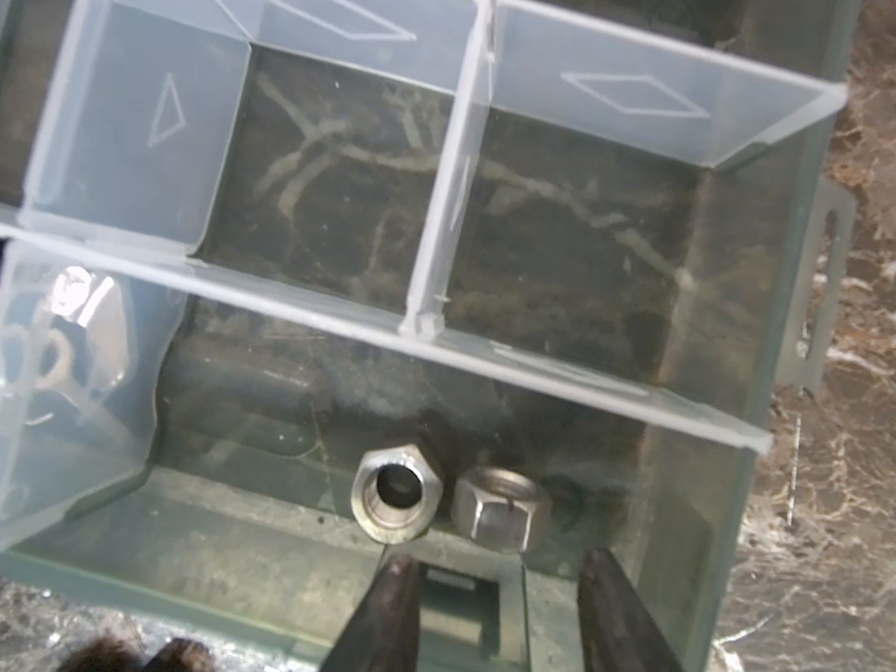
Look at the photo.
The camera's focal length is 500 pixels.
gripper approach distance the round silver nut located at (497, 501) (centimetres)	2.8
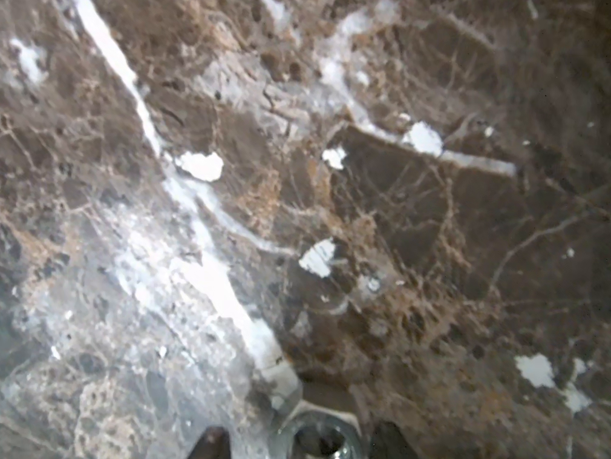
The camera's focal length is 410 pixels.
gripper approach distance the round silver nut located at (315, 446) (centimetres)	1.1
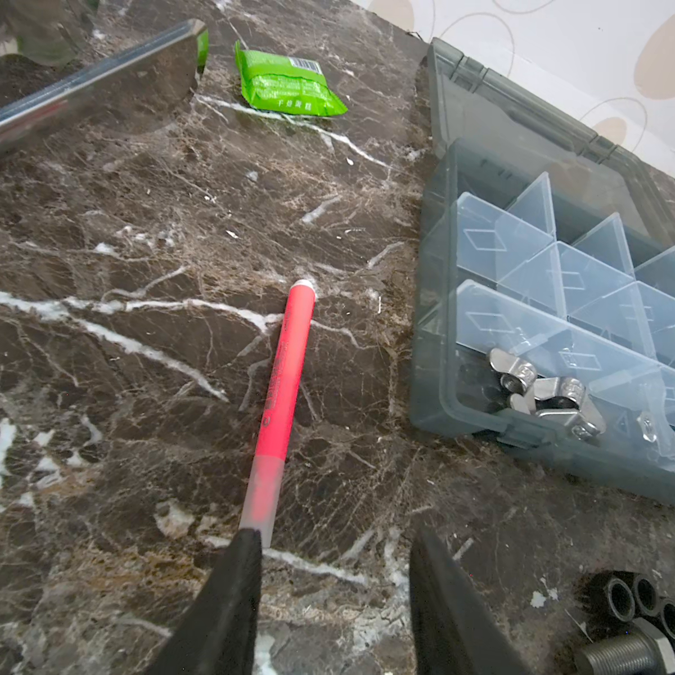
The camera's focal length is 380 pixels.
gripper approach distance the small green packet located at (284, 85) (centimetres)	26.6
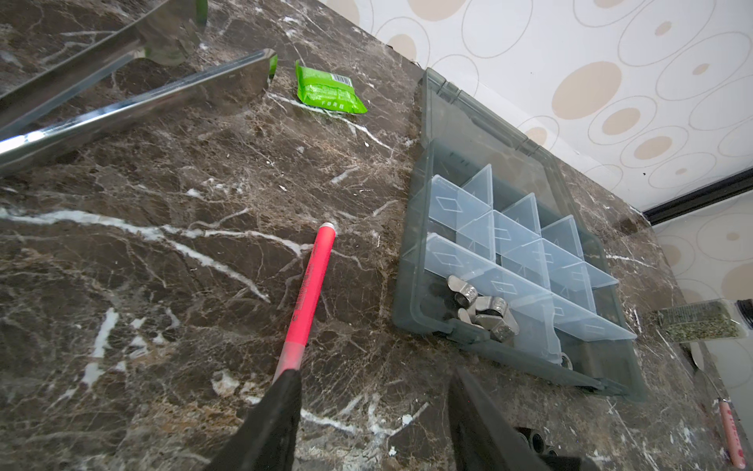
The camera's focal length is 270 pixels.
gripper approach distance the red pen located at (291, 357) (centimetres)	6.8
